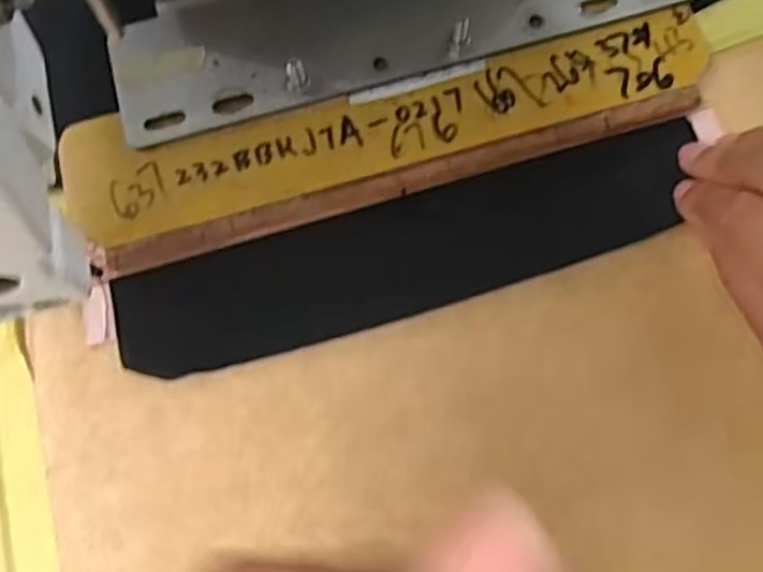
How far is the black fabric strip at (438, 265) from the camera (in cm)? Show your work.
Edges: (117, 342), (681, 176)
Actual size ≈ 20.8 cm
Size in the image = √((681 - 117)² + (342 - 176)²) = 588 px
Focal length ≈ 760 px
Depth = focal length × actual size / size in the image = 760 × 20.8 / 588 = 26.9 cm
